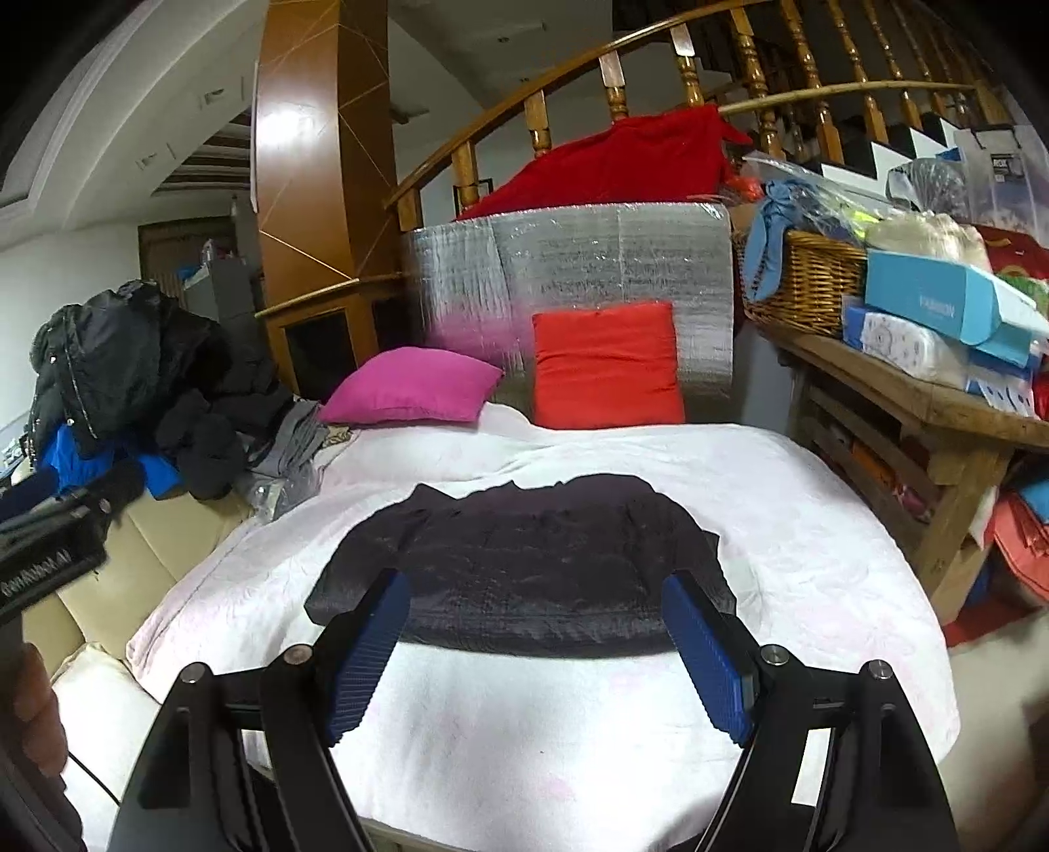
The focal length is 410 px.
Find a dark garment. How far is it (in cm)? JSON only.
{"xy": [524, 563], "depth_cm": 49.6}
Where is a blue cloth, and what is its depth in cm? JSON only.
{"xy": [767, 242], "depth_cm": 62.9}
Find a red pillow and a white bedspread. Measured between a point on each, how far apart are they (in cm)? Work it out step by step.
Red pillow: pixel (606, 364), depth ≈ 102.8 cm
White bedspread: pixel (590, 733), depth ≈ 30.5 cm
Gap in the image plane ≈ 51.9 cm
Depth gap = 102.8 - 30.5 = 72.3 cm
Total distance = sqrt(gap in the image plane^2 + depth gap^2) = sqrt(51.9^2 + 72.3^2) = 89.0 cm
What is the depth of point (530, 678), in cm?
37.1
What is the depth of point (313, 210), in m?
0.889
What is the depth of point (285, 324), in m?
1.070
